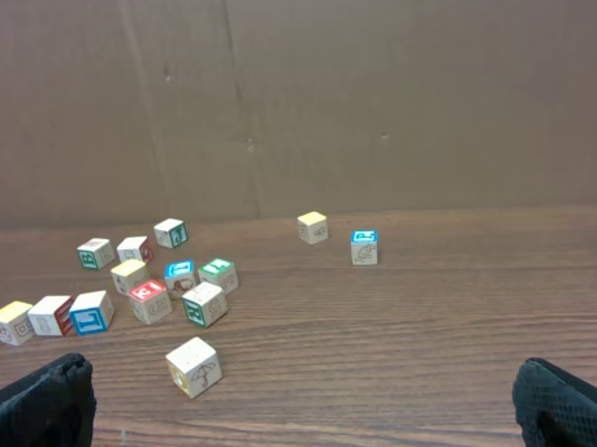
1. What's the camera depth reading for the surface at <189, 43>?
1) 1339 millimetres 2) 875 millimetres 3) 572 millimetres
3)
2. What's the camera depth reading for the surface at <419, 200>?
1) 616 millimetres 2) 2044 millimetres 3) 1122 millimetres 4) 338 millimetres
1)
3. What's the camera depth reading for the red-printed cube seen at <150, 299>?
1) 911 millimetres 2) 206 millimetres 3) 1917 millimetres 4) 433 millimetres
4)
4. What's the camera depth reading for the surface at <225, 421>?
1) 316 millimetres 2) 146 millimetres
1)
